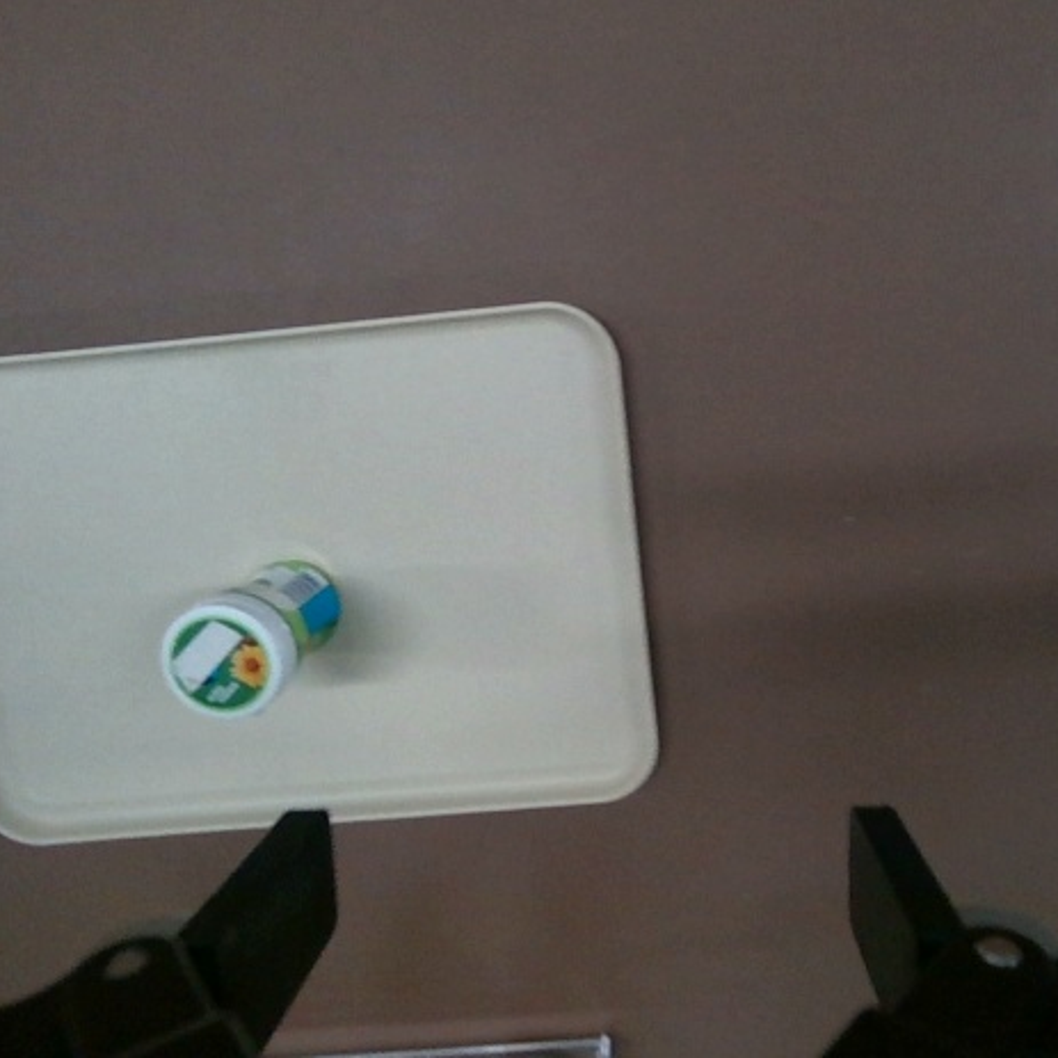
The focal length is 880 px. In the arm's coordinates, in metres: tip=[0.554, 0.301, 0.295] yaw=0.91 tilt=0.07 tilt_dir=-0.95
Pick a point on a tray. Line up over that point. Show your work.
Tray: at (481, 444)
Where the gripper would land: (645, 499)
Error right in the picture ≈ -0.083 m
Error up in the picture ≈ 0.030 m
Picture right, in the arm's axes = (cos(yaw), sin(yaw)) = (cos(0.91), sin(0.91)) = (0.614, 0.790)
Picture up, in the arm's axes = (-sin(yaw), cos(yaw)) = (-0.790, 0.614)
Move = error right · picture right + error up · picture up = -0.083 · (0.614, 0.790) + 0.030 · (-0.790, 0.614) = (-0.075, -0.047) m
Target = tip + move = (0.554, 0.301) + (-0.075, -0.047) = (0.479, 0.254) m
Distance to move = √((-0.075)² + (-0.047)²) = 0.089 m
Lined up to begin with (within 0.02 m)? 0.089 ≥ 0.02, so no
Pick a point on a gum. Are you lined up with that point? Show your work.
Gum: at (241, 640)
Where the gripper would land: (645, 499)
Error right in the picture ≈ -0.177 m
Error up in the picture ≈ -0.045 m
Picture right, in the arm's axes = (cos(yaw), sin(yaw)) = (cos(0.91), sin(0.91)) = (0.614, 0.790)
Picture up, in the arm's axes = (-sin(yaw), cos(yaw)) = (-0.790, 0.614)
Move = error right · picture right + error up · picture up = -0.177 · (0.614, 0.790) + (-0.045) · (-0.790, 0.614) = (-0.073, -0.167) m
Target = tip + move = (0.554, 0.301) + (-0.073, -0.167) = (0.481, 0.134) m
Distance to move = √((-0.073)² + (-0.167)²) = 0.182 m
Lined up (within 0.02 m)? 0.182 ≥ 0.02, so no
